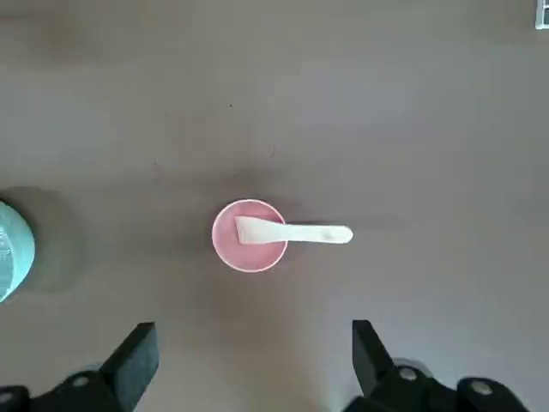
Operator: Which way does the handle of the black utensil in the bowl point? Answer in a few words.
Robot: The utensil is white; it points right.
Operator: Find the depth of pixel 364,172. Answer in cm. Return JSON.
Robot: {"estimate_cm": 55.2}
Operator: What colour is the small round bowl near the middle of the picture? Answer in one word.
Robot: Pink
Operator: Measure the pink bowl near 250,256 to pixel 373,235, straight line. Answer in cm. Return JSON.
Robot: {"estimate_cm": 21.6}
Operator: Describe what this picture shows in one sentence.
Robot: A small pink bowl with a white spatula-like utensil resting in it sits on a plain greyish surface, with a light turquoise object at the left edge and black gripper fingers at the bottom.
